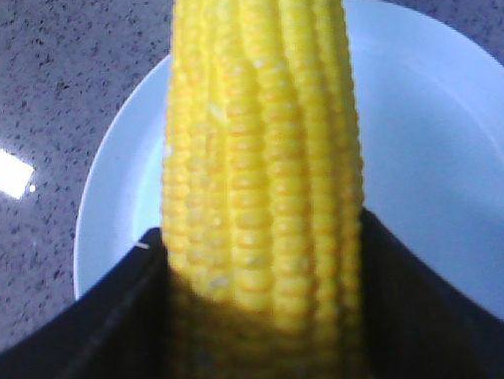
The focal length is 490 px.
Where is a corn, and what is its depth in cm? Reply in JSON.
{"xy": [260, 130], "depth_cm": 9.2}
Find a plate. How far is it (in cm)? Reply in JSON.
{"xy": [459, 171], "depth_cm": 18.3}
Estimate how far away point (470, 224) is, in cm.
17.9
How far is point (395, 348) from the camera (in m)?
0.09
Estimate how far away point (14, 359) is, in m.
0.07
